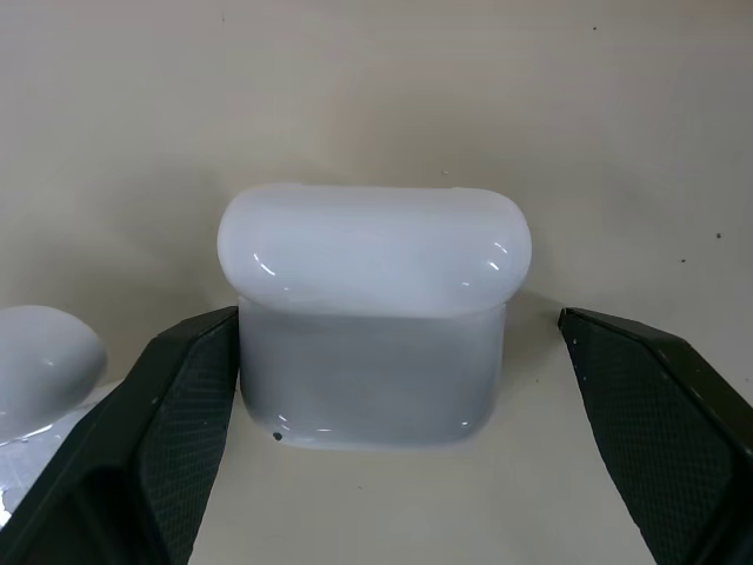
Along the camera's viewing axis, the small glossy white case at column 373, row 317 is 8 centimeters out.
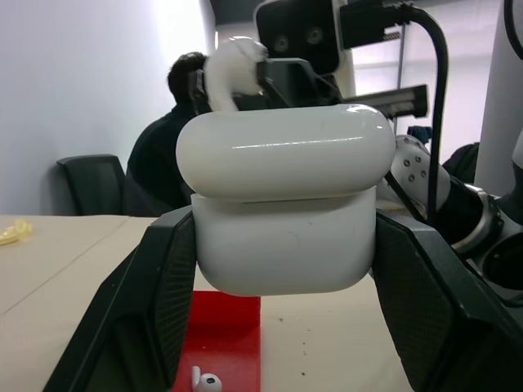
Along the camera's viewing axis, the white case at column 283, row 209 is 8 centimeters out.
